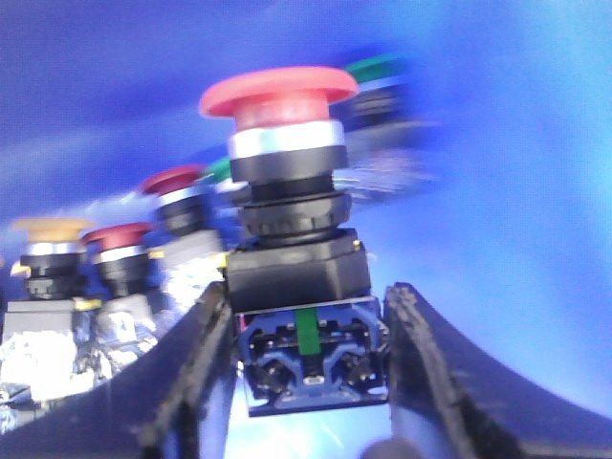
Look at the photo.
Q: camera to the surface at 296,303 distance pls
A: roughly 10.5 cm
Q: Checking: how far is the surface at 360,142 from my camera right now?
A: roughly 26.8 cm
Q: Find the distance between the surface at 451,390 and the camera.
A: roughly 6.9 cm
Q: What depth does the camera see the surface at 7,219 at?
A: roughly 29.3 cm
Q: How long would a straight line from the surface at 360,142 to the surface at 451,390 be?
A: roughly 20.9 cm
